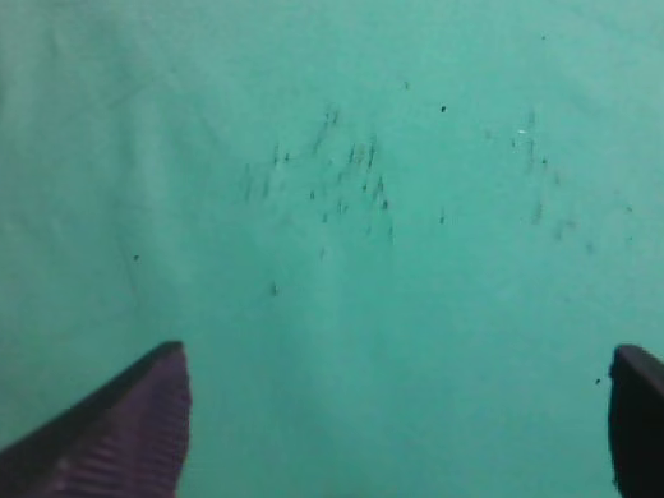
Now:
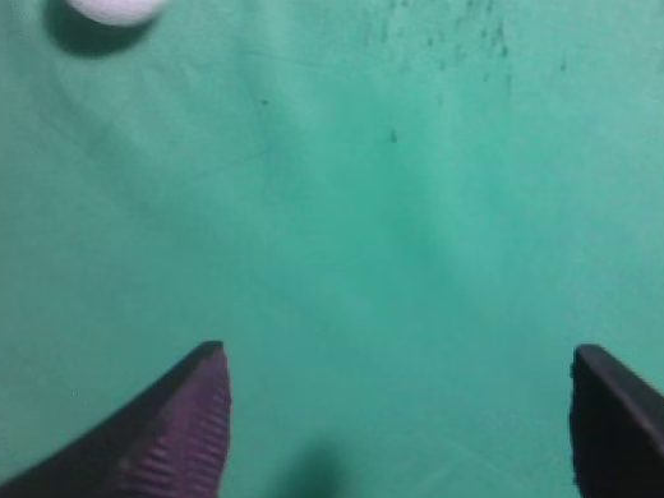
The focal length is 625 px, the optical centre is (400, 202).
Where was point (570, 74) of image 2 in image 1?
[449, 226]
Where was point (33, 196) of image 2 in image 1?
out of view
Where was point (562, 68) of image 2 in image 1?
[441, 220]
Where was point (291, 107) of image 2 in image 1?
[166, 262]
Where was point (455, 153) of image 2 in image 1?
[337, 307]
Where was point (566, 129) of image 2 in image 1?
[448, 280]
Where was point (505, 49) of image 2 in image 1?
[385, 202]
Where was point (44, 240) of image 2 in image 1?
out of view
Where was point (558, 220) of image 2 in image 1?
[444, 375]
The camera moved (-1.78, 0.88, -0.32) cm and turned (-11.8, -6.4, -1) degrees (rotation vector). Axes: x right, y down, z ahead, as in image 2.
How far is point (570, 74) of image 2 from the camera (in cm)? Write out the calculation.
Same point in image 1: (449, 226)
Lens distortion: small
With the camera's turn undone = (449, 226) rotated by (11.8, 6.4, 1) degrees = (522, 97)
Parallax in x = 522 − 570 = -48 px
Pixels from centre = 522 − 400 = 122 px
Depth = (focal length × move right − pixels from centre × move ahead) ÷ parallax = (625 × (-1.78) − 122 × (-0.32)) ÷ (-48) = (-1112.5 − (-39.04)) ÷ (-48) = -1073.46 ÷ (-48) = 22.4 cm
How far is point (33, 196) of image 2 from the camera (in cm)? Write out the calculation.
Same point in image 1: out of view, so can't triangulate
Depth by eye ≈ 26.0 cm
